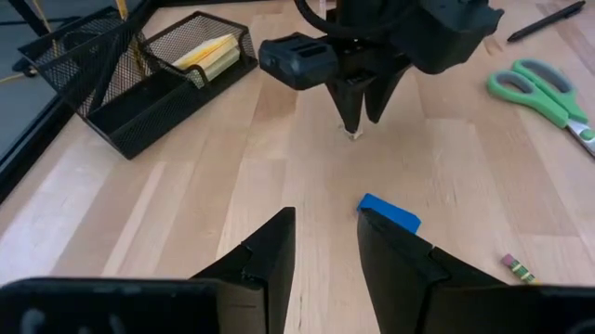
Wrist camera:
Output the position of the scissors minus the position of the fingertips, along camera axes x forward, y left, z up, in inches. (7.9, -9.7, 3.9)
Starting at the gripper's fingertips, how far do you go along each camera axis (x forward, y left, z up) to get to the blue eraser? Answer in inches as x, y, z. (5.3, -3.1, -0.8)
